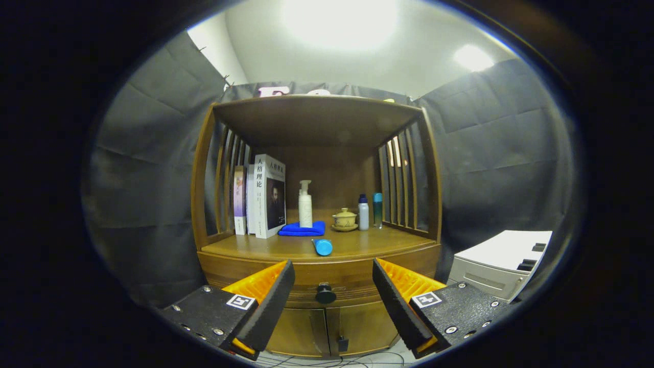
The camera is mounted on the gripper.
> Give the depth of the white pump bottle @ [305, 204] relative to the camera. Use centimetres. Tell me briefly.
Around 53.3 centimeters.
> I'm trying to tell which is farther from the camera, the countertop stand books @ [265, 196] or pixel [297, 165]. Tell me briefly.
pixel [297, 165]
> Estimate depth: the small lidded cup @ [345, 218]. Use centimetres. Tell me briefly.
Maybe 52.7 centimeters.
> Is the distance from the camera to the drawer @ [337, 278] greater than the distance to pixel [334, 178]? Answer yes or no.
no
